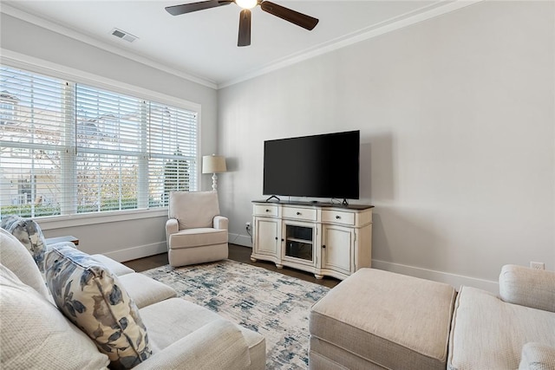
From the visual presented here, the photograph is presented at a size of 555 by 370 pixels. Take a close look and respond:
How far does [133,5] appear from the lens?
2611 millimetres

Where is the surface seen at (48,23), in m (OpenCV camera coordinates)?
(-2.45, -1.73, 2.85)

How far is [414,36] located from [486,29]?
602 mm

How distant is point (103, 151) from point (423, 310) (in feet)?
12.2

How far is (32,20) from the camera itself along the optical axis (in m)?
2.76

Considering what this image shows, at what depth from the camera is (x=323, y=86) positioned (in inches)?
135

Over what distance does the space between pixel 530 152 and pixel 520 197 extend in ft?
1.27

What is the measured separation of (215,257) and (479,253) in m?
2.84

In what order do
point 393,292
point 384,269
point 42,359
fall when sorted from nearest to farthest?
1. point 42,359
2. point 393,292
3. point 384,269

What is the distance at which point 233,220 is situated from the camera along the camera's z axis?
4.49m

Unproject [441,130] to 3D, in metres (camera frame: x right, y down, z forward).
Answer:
(1.63, -0.54, 2.65)

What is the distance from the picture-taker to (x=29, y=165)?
2.82 metres

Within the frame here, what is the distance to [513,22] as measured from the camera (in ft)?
7.64

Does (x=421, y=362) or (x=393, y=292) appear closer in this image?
(x=421, y=362)

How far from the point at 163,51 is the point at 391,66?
287cm

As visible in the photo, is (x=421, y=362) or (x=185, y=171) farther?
(x=185, y=171)

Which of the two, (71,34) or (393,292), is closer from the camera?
(393,292)

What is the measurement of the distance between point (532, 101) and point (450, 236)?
4.43 ft

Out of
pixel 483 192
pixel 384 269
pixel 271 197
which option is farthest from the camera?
pixel 271 197

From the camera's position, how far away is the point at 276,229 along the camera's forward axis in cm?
339

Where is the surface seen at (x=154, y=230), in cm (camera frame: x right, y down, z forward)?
(-179, 66, 389)

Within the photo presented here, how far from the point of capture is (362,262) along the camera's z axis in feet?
9.23

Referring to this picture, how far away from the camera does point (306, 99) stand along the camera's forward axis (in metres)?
3.59
